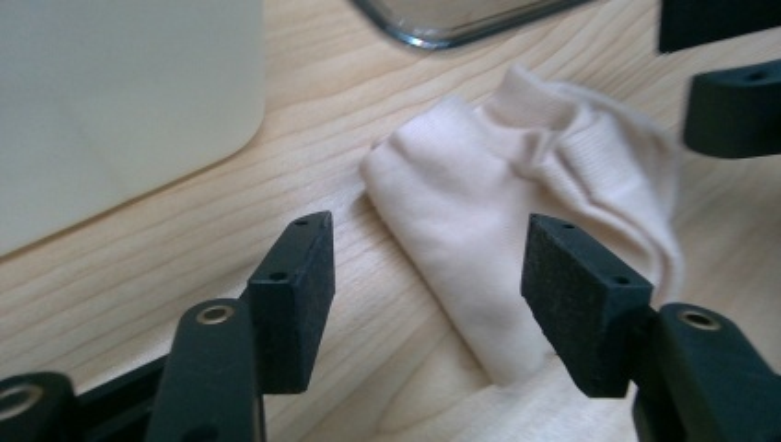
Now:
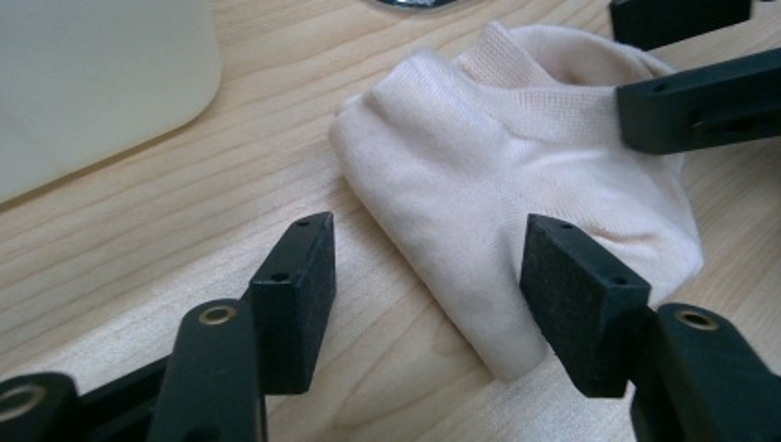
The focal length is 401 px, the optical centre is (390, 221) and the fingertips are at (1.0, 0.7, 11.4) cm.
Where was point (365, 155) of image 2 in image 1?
[388, 187]
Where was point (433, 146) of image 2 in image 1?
[446, 179]
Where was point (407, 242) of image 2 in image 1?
[423, 262]
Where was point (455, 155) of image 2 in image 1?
[465, 187]
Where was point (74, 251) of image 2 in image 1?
[137, 271]
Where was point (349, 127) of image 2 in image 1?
[374, 164]
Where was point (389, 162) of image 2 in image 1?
[408, 193]
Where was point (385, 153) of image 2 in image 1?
[405, 186]
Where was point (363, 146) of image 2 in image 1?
[387, 179]
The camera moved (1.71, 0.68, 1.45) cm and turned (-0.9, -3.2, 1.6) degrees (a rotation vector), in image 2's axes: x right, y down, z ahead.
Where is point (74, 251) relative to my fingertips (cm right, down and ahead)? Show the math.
In image 1: (137, 271)
Lens distortion: small
With the camera's turn undone = (137, 271) rotated by (0.9, 3.2, -1.6) degrees = (169, 270)
Parallax in x = 169 - 74 = 95 px
Pixels from centre = 169 - 390 = -221 px
Depth = (focal length × move right - pixels from centre × move ahead) / parallax = (401 × 1.71 - (-221) × 1.45) / 95 = (685.71 - (-320.45)) / 95 = 1006.16 / 95 = 10.6 cm
Right of the camera = (x - centre x) × depth / focal length = (74 - 390) × 10.6 / 401 = -8.4 cm
Down from the camera = (y - centre y) × depth / focal length = (251 - 221) × 10.6 / 401 = 0.8 cm
Offset = (right, down, depth) - fingertips = (-8.4, 0.8, 10.6) - (1.0, 0.7, 11.4) = (-9.4, 0.1, -0.8) cm
Would closing now pinch that exact spot? no
